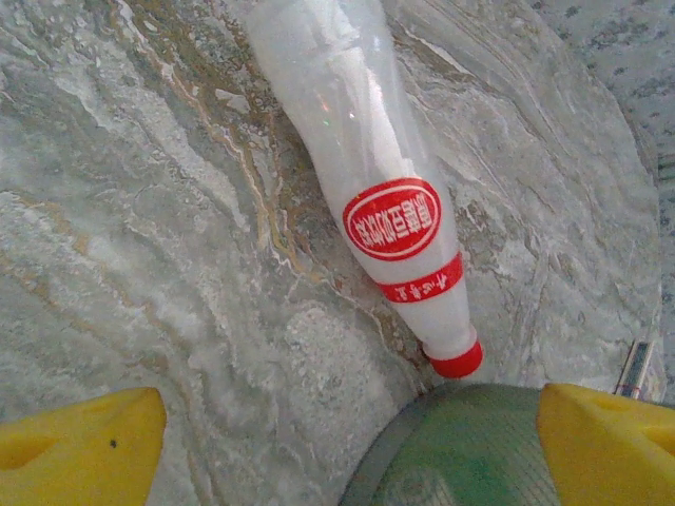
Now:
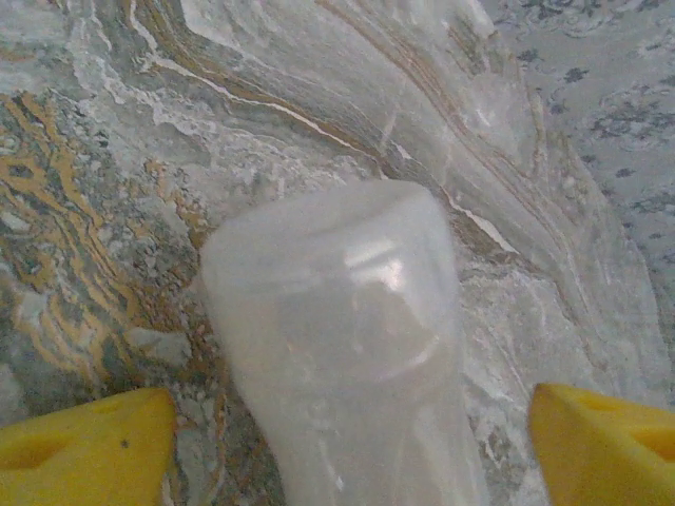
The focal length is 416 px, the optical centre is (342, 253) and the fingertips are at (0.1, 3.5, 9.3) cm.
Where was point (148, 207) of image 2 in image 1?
[210, 22]
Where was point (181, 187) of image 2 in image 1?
[225, 11]
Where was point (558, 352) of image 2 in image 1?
[525, 158]
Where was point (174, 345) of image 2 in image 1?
[240, 101]
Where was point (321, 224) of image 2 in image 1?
out of view
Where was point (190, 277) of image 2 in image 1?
[240, 64]
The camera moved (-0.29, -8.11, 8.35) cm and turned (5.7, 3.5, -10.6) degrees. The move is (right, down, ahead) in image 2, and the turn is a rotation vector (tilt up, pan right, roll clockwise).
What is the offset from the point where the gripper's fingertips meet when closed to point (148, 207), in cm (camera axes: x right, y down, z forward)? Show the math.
In image 1: (210, 22)
Lens distortion: small
Without the rotation = (210, 22) rotated by (-5.7, -3.5, 10.6) degrees = (229, 48)
Parallax in y = 48 − 207 = -159 px
Pixels from centre = 48 − 253 = -205 px
Depth = (focal length × move down − pixels from centre × move ahead) / parallax = (416 × (-8.11) − (-205) × 8.35) / (-159) = (-3373.76 − (-1711.75)) / (-159) = -1662.01 / (-159) = 10.5 cm
Right of the camera = (x − centre x) × depth / focal length = (148 − 342) × 10.5 / 416 = -4.9 cm
Down from the camera = (y − centre y) × depth / focal length = (207 − 253) × 10.5 / 416 = -1.2 cm
From the fingertips = (right, down, depth) − fingertips = (-4.9, -1.2, 10.5) − (0.1, 3.5, 9.3) = (-5.0, -4.7, 1.2) cm
Between the fingers? no
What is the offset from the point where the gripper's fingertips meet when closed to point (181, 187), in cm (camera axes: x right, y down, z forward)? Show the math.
In image 1: (225, 11)
Lens distortion: small
Without the rotation = (225, 11) rotated by (-5.7, -3.5, 10.6) degrees = (246, 42)
Parallax in y = 42 − 187 = -145 px
Pixels from centre = 42 − 253 = -211 px
Depth = (focal length × move down − pixels from centre × move ahead) / parallax = (416 × (-8.11) − (-211) × 8.35) / (-145) = (-3373.76 − (-1761.85)) / (-145) = -1611.91 / (-145) = 11.1 cm
Right of the camera = (x − centre x) × depth / focal length = (181 − 342) × 11.1 / 416 = -4.3 cm
Down from the camera = (y − centre y) × depth / focal length = (187 − 253) × 11.1 / 416 = -1.8 cm
From the fingertips = (right, down, depth) − fingertips = (-4.3, -1.8, 11.1) − (0.1, 3.5, 9.3) = (-4.4, -5.3, 1.8) cm
Between the fingers? no
